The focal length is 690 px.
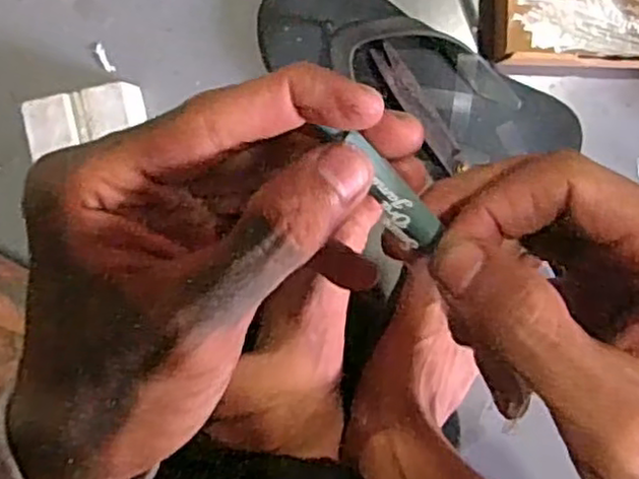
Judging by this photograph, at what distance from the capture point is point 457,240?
0.649ft

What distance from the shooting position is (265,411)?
45.6 centimetres

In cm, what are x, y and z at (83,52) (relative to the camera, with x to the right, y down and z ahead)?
(-18.0, -14.8, 54.1)

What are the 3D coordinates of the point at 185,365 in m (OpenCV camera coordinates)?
(-0.032, 0.029, 0.186)

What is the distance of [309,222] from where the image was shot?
183 mm

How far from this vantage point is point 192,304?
184 mm

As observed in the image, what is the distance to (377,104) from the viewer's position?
0.187 m

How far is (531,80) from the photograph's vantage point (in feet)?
1.765

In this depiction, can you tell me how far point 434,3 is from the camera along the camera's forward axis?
0.528 m

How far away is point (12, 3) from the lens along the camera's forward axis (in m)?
0.540

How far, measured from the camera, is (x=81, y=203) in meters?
0.193

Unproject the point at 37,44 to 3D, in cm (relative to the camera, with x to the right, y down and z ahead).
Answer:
(-21.5, -15.4, 54.3)
